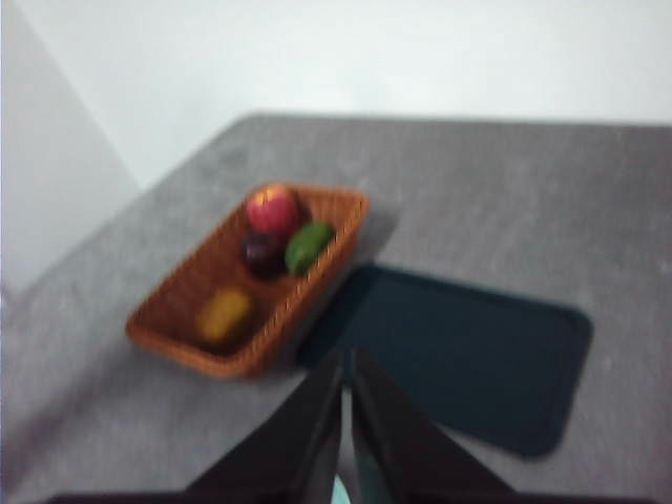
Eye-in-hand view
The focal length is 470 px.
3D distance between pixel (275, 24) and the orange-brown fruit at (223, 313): 57.6 cm
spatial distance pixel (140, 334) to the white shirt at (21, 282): Not found
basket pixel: (180, 334)
